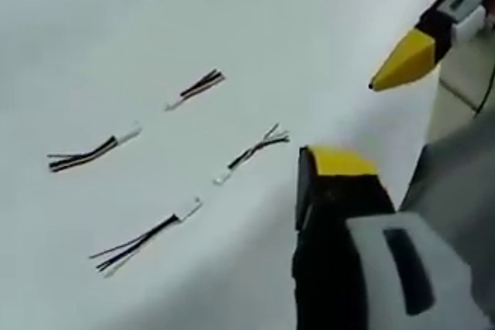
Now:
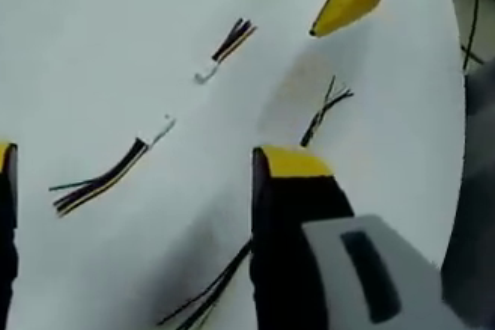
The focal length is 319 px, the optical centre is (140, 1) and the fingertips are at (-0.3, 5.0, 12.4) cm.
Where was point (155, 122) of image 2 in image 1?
[126, 126]
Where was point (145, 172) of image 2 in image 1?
[113, 160]
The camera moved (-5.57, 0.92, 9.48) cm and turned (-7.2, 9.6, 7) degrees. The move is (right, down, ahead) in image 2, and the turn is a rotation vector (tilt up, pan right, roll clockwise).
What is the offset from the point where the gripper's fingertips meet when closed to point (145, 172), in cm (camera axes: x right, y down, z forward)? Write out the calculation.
Match in image 1: (113, 160)
Lens distortion: noticeable, but triangulation still works here
Corrected for the turn = (113, 160) rotated by (7.2, -9.6, -7) degrees = (78, 121)
Parallax in x = 78 − 145 = -67 px
Pixels from centre = 78 − 140 = -62 px
Depth = (focal length × move right − pixels from centre × move ahead) ÷ parallax = (319 × (-5.57) − (-62) × 9.48) ÷ (-67) = (-1776.83 − (-587.76)) ÷ (-67) = -1189.07 ÷ (-67) = 17.7 cm
Right of the camera ≈ 0.3 cm
Down from the camera ≈ 10.5 cm
From the fingertips = (right, down, depth) − fingertips = (0.3, 10.5, 17.7) − (-0.3, 5.0, 12.4) = (0.6, 5.5, 5.3) cm
Between the fingers? no
